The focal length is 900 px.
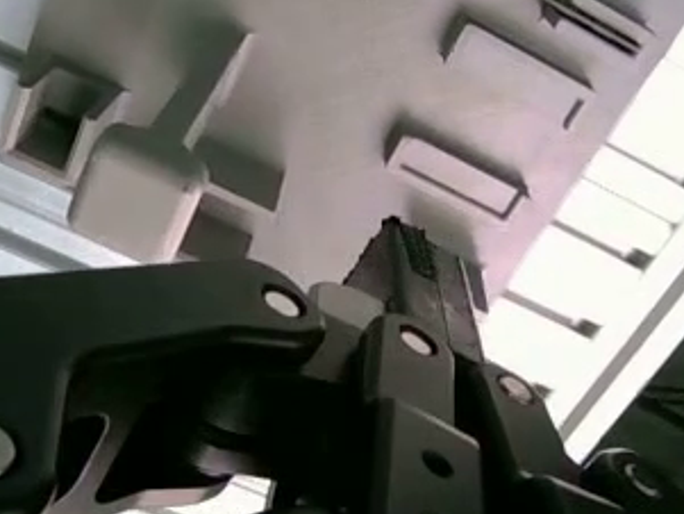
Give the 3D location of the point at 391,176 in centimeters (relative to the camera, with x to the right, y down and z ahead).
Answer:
(2.1, -3.2, 37.2)

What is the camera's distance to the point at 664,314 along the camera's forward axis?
40.6cm

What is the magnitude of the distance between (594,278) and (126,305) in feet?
1.08

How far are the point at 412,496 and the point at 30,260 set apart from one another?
35.4 cm

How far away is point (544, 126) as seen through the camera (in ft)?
1.18

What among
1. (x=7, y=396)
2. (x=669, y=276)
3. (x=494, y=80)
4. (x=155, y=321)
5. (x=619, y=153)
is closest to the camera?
(x=7, y=396)

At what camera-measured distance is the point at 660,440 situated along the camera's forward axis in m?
1.43

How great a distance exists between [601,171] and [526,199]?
3.7cm

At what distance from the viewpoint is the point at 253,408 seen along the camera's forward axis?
0.11 m

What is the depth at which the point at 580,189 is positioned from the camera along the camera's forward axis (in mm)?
380

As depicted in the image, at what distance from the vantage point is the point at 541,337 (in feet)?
1.36

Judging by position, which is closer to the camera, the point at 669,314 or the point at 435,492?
the point at 435,492

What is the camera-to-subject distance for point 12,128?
0.33m

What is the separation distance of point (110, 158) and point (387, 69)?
0.15 metres

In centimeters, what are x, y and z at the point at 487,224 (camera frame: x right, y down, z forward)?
(6.1, -1.3, 38.0)

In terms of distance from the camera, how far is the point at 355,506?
0.09 meters

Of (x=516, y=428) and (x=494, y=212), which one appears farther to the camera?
(x=494, y=212)

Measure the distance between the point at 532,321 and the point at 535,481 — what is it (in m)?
0.32

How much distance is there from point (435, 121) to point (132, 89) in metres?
0.12

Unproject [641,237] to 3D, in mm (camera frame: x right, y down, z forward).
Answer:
(129, -8, 389)

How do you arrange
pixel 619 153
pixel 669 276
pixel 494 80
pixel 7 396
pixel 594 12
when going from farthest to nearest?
1. pixel 669 276
2. pixel 619 153
3. pixel 494 80
4. pixel 594 12
5. pixel 7 396

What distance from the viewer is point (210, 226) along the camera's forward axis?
1.230 feet

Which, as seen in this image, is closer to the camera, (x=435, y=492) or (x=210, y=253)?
(x=435, y=492)
